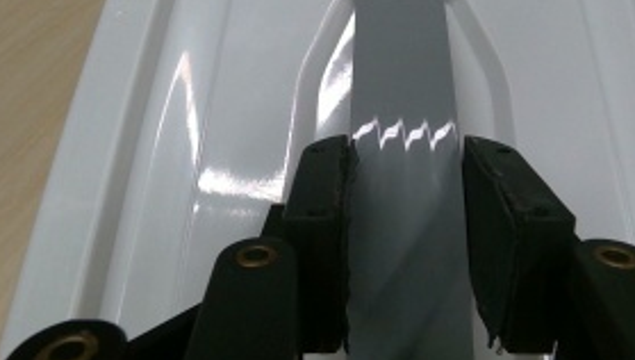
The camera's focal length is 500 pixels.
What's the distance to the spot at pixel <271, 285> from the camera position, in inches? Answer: Around 2.6 in.
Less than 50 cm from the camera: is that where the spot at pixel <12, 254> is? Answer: Yes
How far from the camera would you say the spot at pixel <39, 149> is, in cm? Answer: Approximately 29.0 cm.
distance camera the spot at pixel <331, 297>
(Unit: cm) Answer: That's 7.8 cm.
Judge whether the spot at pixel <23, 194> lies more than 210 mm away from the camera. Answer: Yes
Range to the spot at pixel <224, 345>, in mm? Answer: It's 56 mm away.
